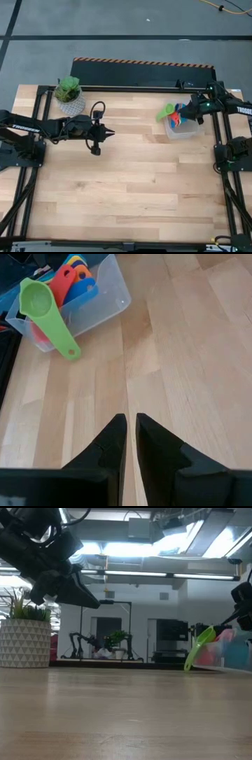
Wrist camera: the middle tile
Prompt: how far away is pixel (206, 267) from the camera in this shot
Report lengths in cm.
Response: Roughly 35.7 centimetres

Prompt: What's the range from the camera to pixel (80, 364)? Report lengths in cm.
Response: Roughly 35.8 centimetres

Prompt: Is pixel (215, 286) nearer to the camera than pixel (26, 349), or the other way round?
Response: Pixel (215, 286)

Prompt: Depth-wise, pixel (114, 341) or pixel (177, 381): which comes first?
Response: Pixel (177, 381)

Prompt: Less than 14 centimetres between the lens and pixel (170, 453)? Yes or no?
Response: Yes

